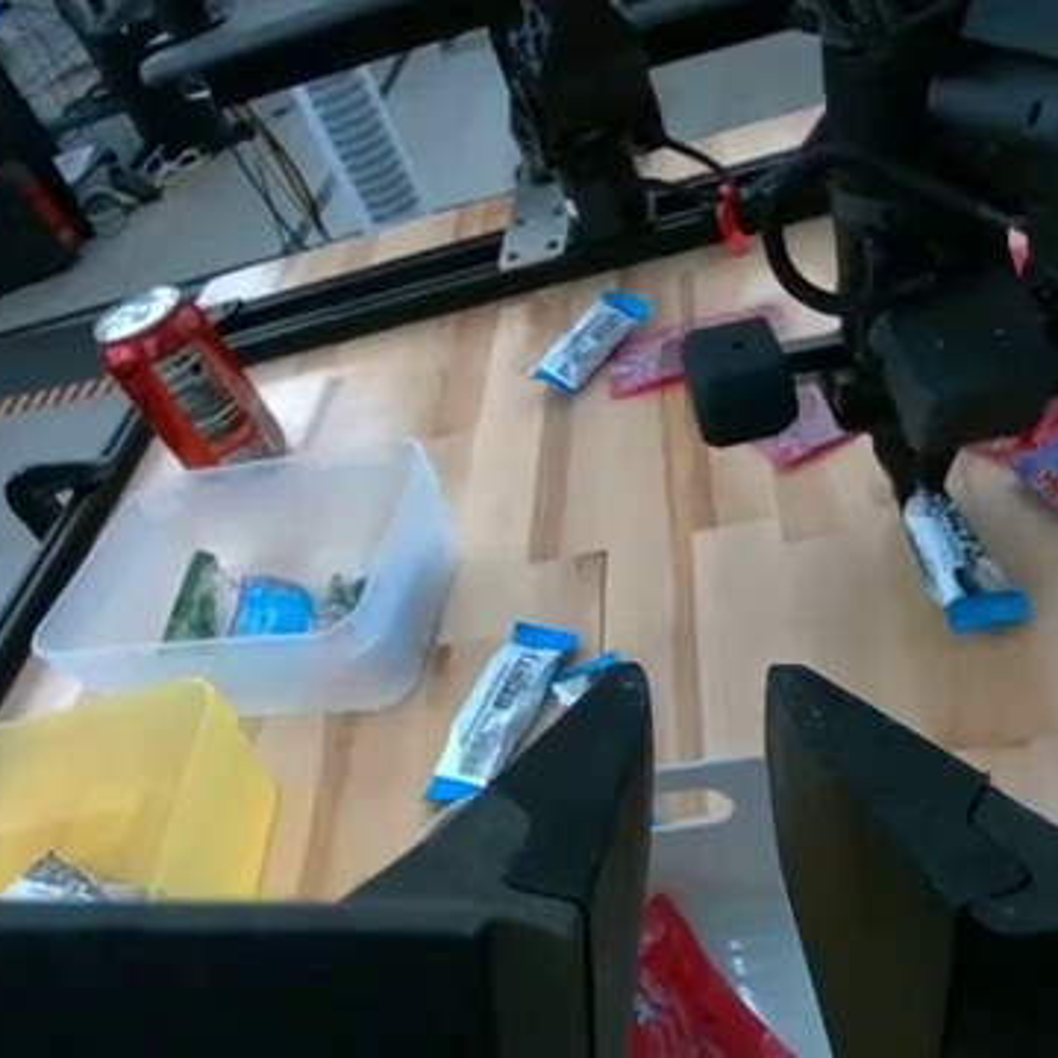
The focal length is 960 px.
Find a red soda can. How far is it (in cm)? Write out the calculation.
Position in the image: (174, 365)
Edge pixels: (144, 420), (233, 353)
Size in pixels = √((233 − 144)² + (420 − 353)²) = 111 px
True size ≈ 6.6 cm
Distance from the camera = focal length × true size ÷ size in pixels = 960 × 6.6 ÷ 111 = 57.1 cm
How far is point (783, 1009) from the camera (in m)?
0.305
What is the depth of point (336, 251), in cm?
83.7
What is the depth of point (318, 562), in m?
0.539
